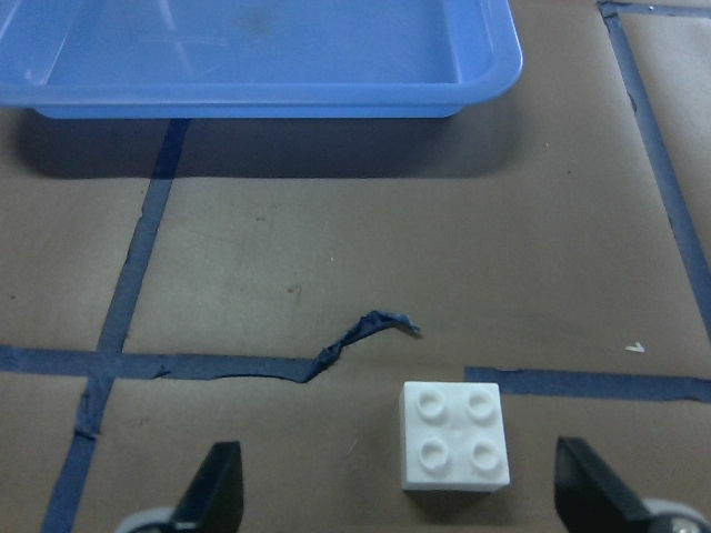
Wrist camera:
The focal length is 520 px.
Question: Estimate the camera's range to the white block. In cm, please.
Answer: 16.5

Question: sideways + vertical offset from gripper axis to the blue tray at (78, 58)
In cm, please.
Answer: 16.7 left, 15.8 up

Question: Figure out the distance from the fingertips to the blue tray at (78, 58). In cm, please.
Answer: 27.0

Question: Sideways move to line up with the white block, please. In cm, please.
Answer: 1.8 right

